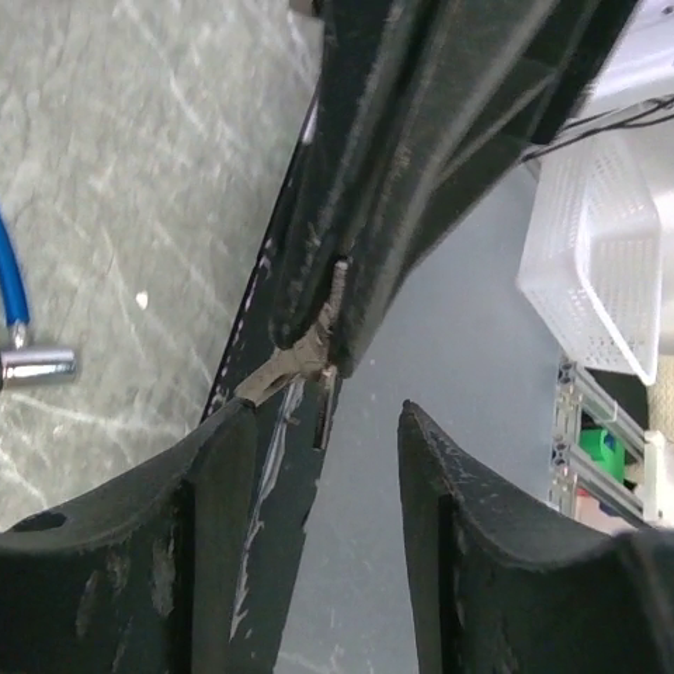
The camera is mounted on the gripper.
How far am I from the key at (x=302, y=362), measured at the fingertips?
27 mm
